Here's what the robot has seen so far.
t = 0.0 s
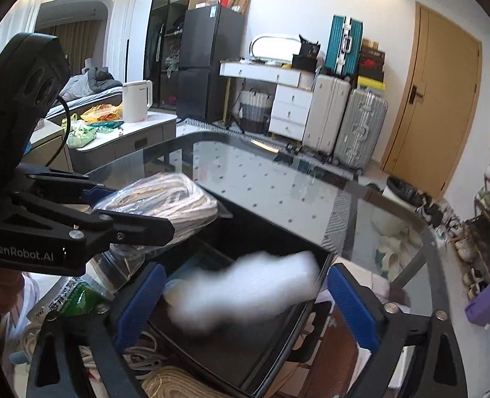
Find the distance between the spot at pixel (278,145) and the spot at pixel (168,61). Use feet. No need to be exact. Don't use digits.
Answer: Six feet.
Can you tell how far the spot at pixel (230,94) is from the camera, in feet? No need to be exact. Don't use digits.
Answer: Seven feet.
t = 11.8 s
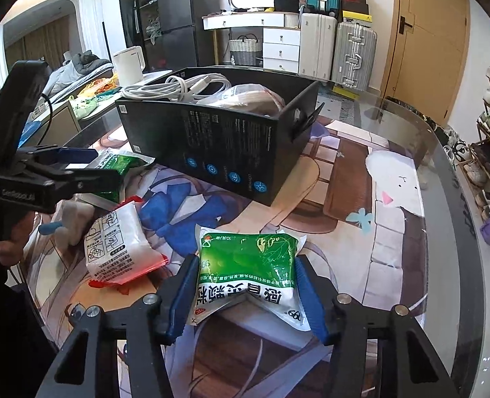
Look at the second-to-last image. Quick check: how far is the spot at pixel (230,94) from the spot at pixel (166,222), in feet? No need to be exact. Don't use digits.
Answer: Eight feet.
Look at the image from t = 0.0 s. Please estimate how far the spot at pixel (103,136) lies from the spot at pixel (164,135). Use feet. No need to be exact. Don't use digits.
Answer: One foot.
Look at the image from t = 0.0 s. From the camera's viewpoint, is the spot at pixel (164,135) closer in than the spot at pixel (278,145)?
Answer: Yes.
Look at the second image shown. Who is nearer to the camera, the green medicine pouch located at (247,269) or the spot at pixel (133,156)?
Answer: The green medicine pouch located at (247,269).
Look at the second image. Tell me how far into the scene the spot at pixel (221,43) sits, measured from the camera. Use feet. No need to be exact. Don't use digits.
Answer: Six feet.
